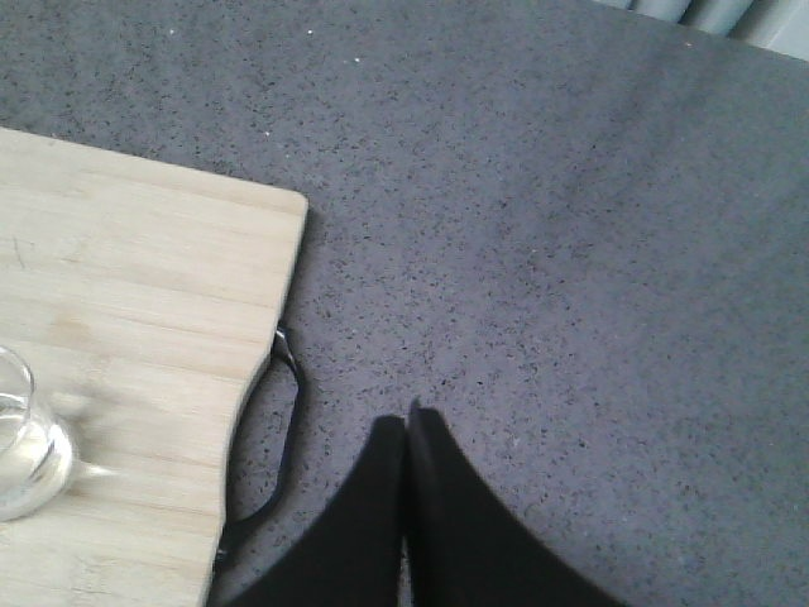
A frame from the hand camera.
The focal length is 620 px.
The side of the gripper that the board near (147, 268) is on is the left.
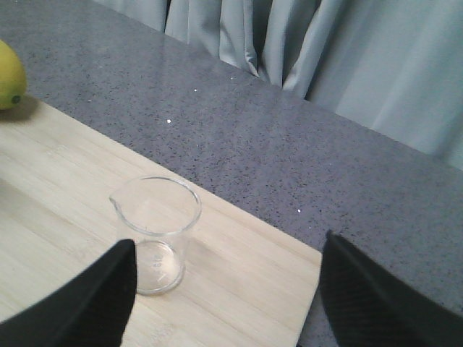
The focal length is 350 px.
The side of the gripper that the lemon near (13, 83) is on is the left.
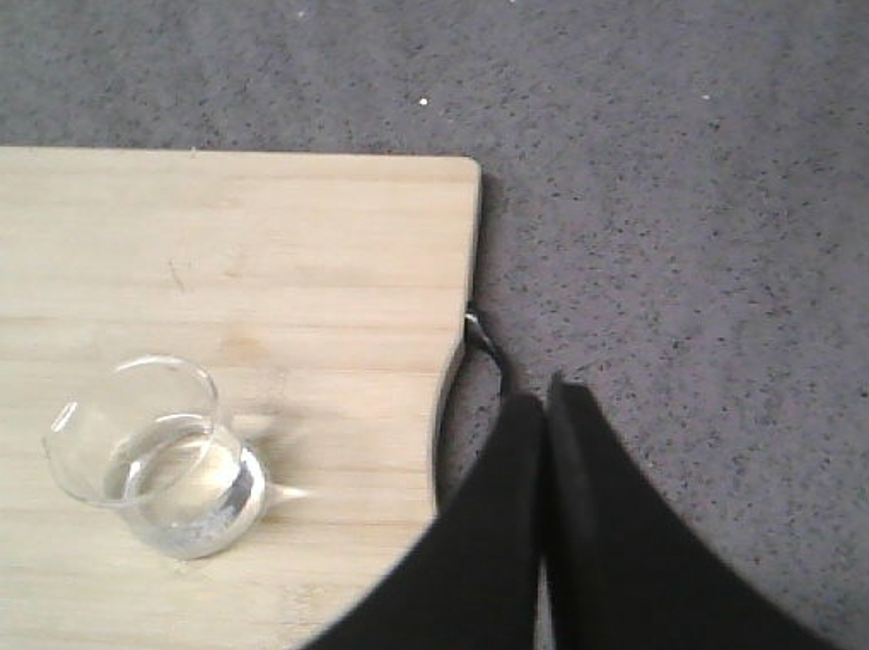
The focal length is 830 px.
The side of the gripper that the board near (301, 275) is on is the left.
